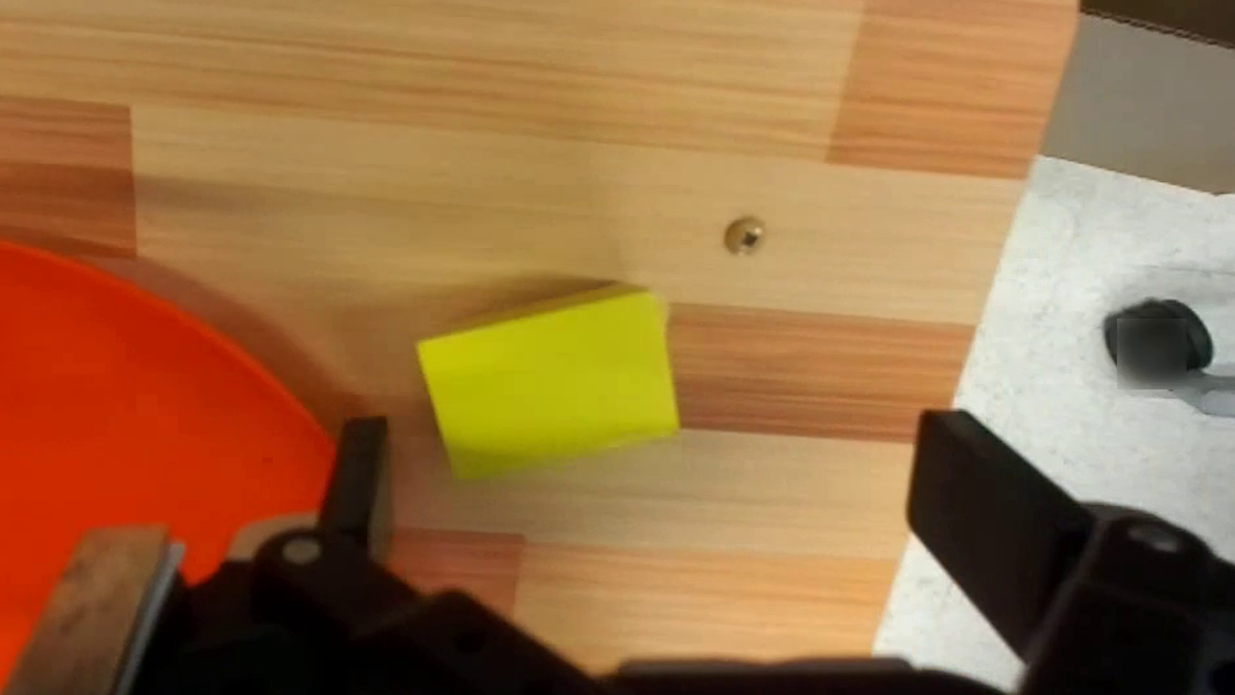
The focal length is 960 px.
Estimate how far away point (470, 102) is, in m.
0.175
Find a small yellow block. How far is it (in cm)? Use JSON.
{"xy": [548, 379], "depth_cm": 18.3}
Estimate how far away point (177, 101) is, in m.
0.173
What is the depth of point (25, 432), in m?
0.195
